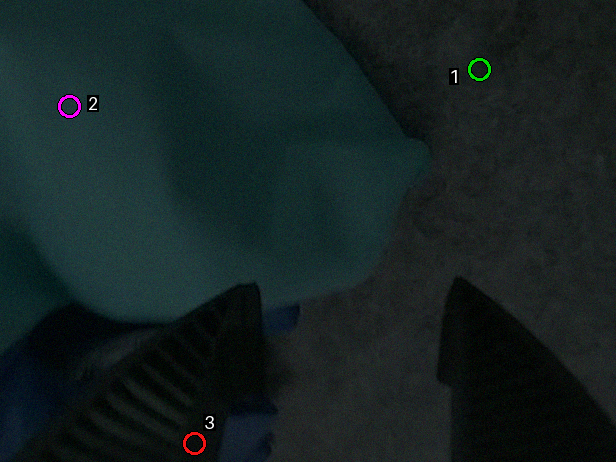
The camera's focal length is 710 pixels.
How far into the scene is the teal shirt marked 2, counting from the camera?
about 15.4 centimeters
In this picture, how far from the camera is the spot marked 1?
about 19.6 centimeters
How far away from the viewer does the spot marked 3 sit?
about 10.0 centimeters
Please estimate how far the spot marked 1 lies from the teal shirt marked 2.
about 11.0 centimeters
